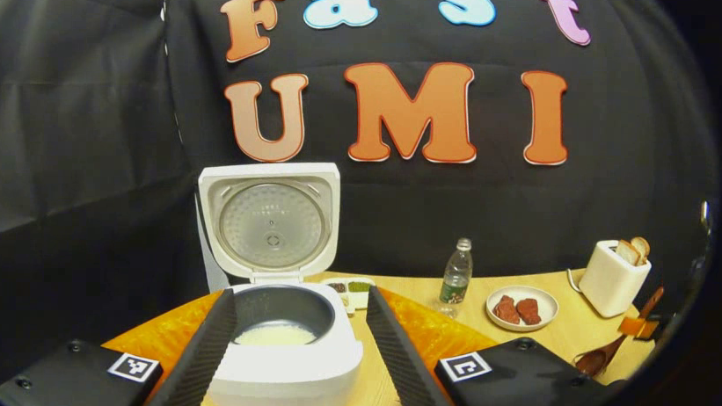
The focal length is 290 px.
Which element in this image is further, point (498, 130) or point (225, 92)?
point (225, 92)

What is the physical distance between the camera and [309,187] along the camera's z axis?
0.47 meters

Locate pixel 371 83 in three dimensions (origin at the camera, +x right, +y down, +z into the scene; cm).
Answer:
(4.4, -38.0, 73.6)

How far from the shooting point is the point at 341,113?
2.605 feet

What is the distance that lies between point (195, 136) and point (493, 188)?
3.554 feet

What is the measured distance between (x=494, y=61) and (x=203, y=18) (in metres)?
1.10

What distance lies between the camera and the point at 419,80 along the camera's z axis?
708mm

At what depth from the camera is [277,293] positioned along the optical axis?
535mm

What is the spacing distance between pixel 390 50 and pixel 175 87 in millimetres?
850

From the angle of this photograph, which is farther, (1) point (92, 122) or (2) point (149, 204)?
(2) point (149, 204)

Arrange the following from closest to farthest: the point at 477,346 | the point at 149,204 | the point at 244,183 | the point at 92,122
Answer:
the point at 477,346 → the point at 244,183 → the point at 92,122 → the point at 149,204

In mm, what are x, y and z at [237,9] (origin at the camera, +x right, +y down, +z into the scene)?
(-419, -831, 740)

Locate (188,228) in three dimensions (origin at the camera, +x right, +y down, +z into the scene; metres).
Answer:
(-0.688, 0.134, 0.981)

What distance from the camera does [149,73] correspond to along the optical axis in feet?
2.40

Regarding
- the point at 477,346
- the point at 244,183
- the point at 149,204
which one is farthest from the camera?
the point at 149,204

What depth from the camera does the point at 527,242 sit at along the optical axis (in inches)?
30.28

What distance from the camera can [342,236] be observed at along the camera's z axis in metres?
0.92

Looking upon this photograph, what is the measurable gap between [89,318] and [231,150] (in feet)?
2.86

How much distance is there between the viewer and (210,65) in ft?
2.80

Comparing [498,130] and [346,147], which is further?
[346,147]

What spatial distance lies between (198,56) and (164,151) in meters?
0.48

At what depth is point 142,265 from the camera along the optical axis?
717 millimetres

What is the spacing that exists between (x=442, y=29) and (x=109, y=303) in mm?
1375
